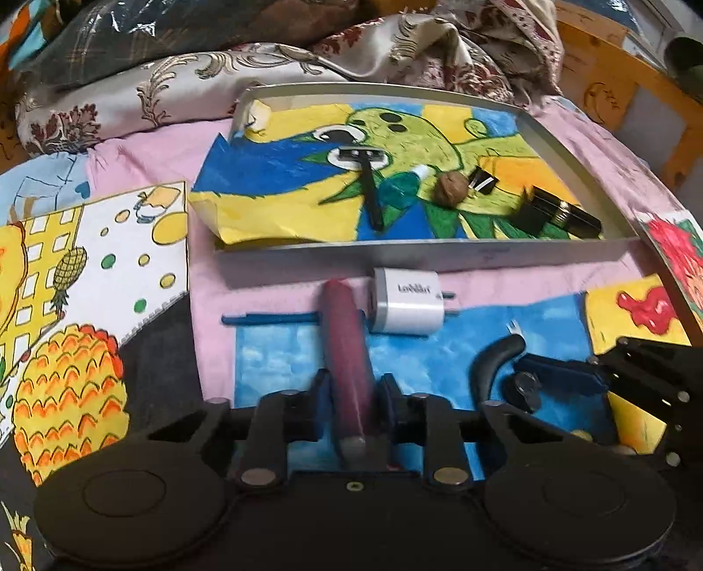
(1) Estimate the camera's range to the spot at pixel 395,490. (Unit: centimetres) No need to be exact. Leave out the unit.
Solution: 6
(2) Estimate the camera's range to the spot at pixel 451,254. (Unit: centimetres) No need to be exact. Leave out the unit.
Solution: 19
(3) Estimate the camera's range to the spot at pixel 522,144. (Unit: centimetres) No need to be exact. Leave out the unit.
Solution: 34
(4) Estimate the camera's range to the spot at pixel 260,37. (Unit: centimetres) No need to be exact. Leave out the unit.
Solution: 30
